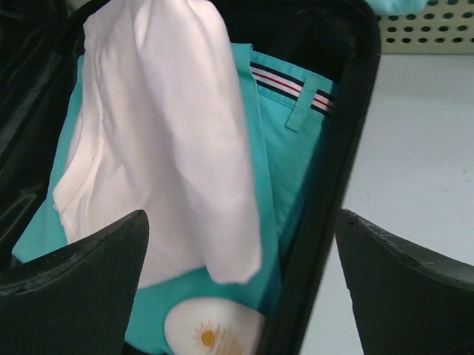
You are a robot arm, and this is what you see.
Please report the distance between the lens and the teal cloth located at (281, 144). Use a full sentence.
The teal cloth located at (281, 144) sits 28.7 centimetres from the camera.
So is the basket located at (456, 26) left of the fingers, or right of them? Use a full sentence.
In the photo, the basket is found to the right of the gripper.
Sideways distance, fingertips to the teal cloth located at (281, 144)? Use a full sentence.
Measured sideways from the fingers, the position of the teal cloth located at (281, 144) is 3.5 centimetres to the right.
Give me the fingertip distance to the white garment located at (212, 327). Use a full sentence.
Measured from the fingertips, the white garment located at (212, 327) is 14.6 centimetres away.
Suppose you drive the end effector forward by 40 centimetres. Would you still come up short of the basket?
no
